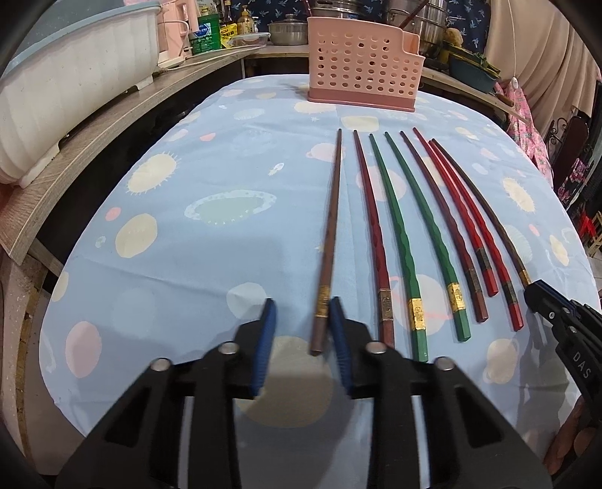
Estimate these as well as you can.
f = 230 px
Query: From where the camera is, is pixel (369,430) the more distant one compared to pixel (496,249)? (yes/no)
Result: no
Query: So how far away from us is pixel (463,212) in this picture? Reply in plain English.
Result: About 170mm from the camera.
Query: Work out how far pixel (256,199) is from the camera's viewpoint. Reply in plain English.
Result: It's 181mm away.
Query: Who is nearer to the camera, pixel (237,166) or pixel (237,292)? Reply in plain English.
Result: Pixel (237,292) sits closer.
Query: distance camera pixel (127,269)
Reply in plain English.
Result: The depth is 141mm.
